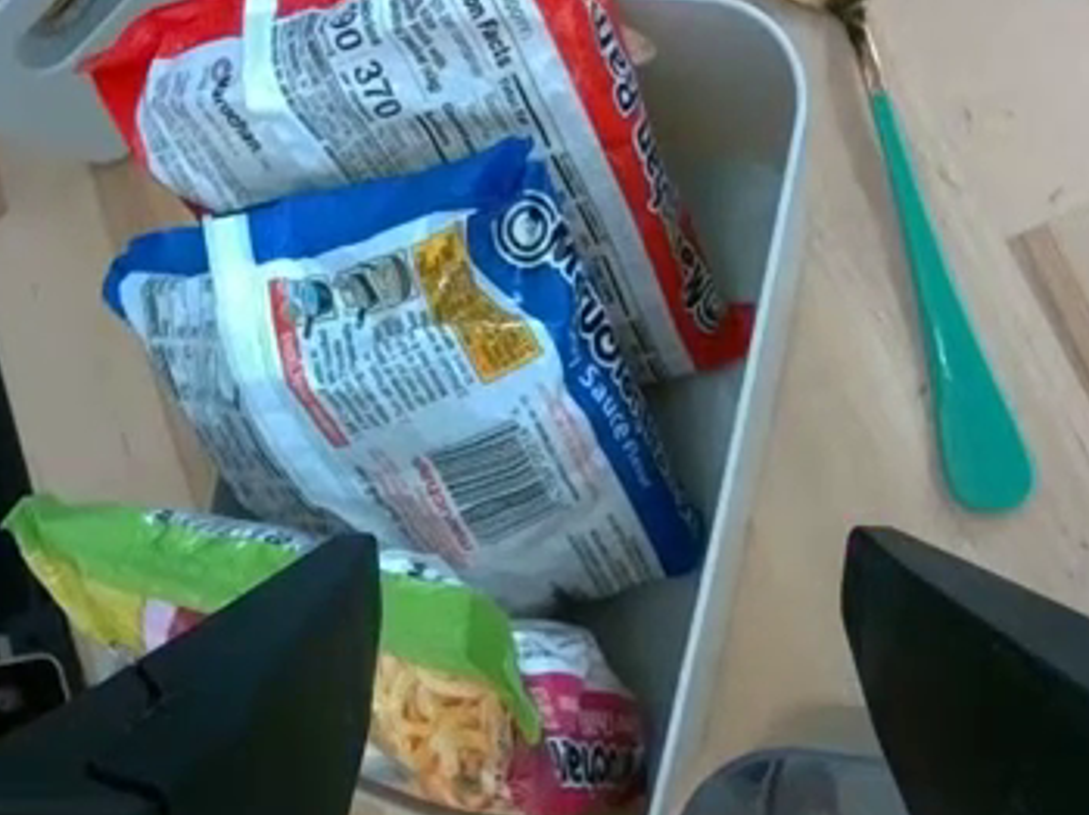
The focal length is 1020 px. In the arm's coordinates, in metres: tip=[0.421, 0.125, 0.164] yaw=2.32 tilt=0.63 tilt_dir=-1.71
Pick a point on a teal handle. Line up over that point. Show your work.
Teal handle: pixel (916, 265)
Spot straight below the gripper: (851, 553)
Offset right in the picture ≈ 0.018 m
Offset up in the picture ≈ 0.074 m
Picture right, in the arm's axes = (cos(yaw), sin(yaw)) = (cos(2.32), sin(2.32)) = (-0.681, 0.732)
Picture up, in the arm's axes = (-sin(yaw), cos(yaw)) = (-0.732, -0.681)
Move = offset right * picture right + offset up * picture up = 0.018 * (-0.681, 0.732) + 0.074 * (-0.732, -0.681) = (-0.066, -0.037) m
Goal = tip + move = (0.421, 0.125) + (-0.066, -0.037) = (0.355, 0.088) m
Distance to move = sqrt((-0.066)^2 + (-0.037)^2) = 0.076 m
Lined up before the move (within 0.02 m)? 0.076 >= 0.02, so no
